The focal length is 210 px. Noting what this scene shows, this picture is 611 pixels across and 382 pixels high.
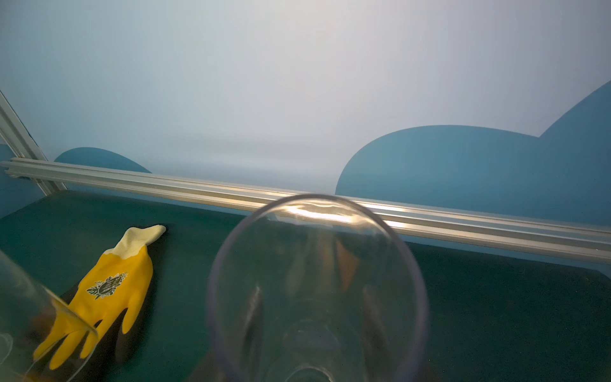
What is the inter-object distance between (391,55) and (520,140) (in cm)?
18.9

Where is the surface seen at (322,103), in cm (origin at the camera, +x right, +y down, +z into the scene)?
(2.2, -9.5, 30.9)

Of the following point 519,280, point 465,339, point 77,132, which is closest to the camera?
point 465,339

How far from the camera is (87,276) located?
30.5 centimetres

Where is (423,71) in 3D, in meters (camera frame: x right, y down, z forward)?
(0.140, -0.115, 0.259)

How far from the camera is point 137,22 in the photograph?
1.058ft

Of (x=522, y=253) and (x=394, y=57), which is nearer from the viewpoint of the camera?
(x=394, y=57)

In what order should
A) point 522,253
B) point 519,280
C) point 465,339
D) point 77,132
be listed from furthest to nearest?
point 77,132 → point 522,253 → point 519,280 → point 465,339

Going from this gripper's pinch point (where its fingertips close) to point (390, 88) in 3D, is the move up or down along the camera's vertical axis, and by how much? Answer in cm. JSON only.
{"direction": "up", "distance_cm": 15.3}

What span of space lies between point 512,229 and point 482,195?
0.171 feet

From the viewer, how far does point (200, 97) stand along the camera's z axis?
1.167 feet

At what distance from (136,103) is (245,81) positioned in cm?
23.6

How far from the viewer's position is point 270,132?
353 millimetres

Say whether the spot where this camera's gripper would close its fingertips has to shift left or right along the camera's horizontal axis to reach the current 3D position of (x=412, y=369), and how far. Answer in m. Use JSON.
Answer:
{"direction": "right", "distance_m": 0.029}

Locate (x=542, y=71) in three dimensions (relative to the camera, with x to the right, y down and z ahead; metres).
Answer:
(0.254, -0.103, 0.230)

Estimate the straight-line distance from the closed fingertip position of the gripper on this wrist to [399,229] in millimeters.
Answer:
254

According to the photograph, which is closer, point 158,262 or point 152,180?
point 158,262

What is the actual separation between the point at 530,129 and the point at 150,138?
0.611 m

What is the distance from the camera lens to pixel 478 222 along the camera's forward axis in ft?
0.939

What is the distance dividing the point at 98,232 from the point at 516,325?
26.84 inches

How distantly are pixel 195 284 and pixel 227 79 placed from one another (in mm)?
293

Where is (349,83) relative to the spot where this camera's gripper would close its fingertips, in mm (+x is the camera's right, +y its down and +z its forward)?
(58, -164, 193)

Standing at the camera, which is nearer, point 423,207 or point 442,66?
point 442,66

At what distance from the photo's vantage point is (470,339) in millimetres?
243

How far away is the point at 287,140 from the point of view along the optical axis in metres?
0.351

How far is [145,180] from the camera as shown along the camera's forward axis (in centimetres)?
42.9

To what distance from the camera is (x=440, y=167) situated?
0.307m
